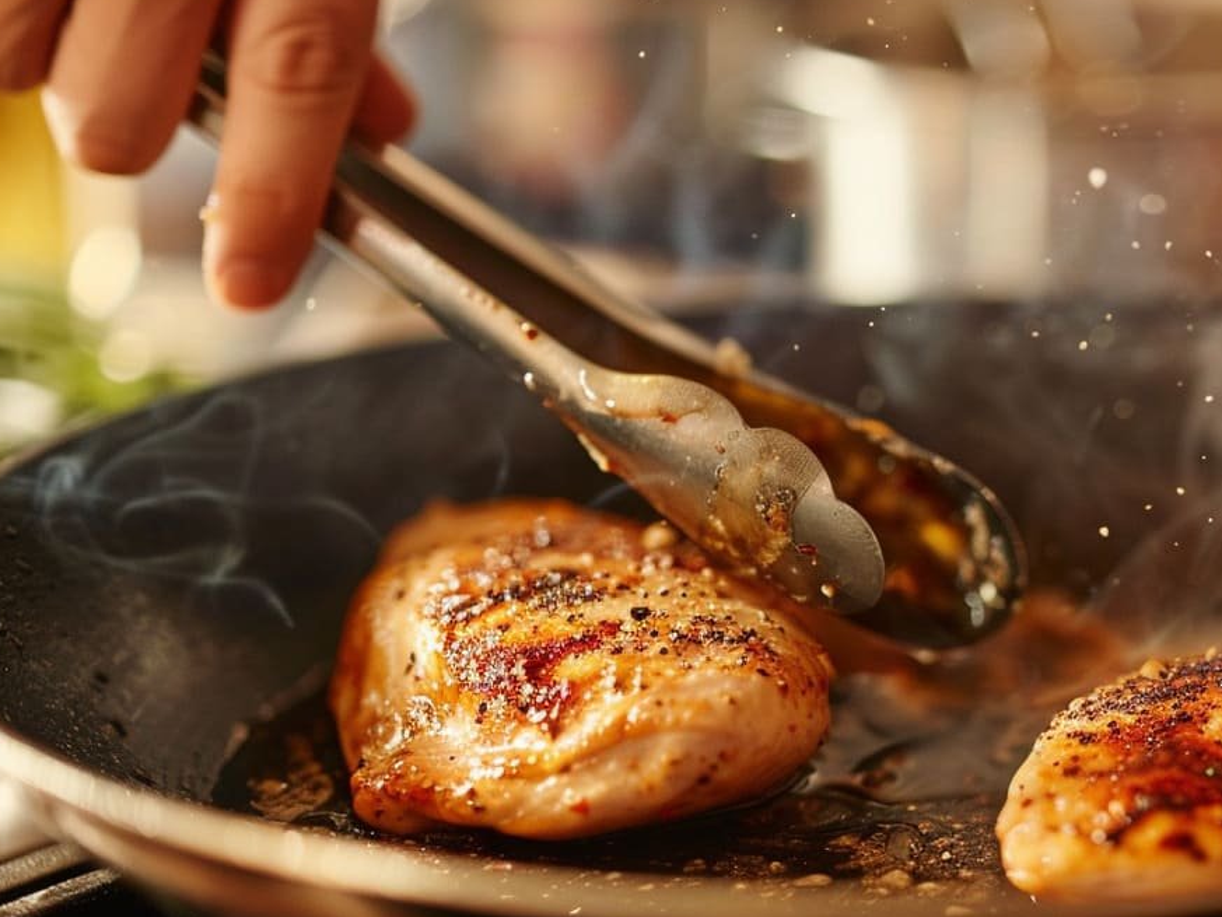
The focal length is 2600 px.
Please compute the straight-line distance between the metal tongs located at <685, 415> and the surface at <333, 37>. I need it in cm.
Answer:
~13.1 cm.
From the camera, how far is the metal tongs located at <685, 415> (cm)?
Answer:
~59.2 cm.
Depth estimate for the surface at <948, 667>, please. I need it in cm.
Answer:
~65.6 cm.
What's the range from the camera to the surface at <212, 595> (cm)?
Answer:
~64.3 cm.
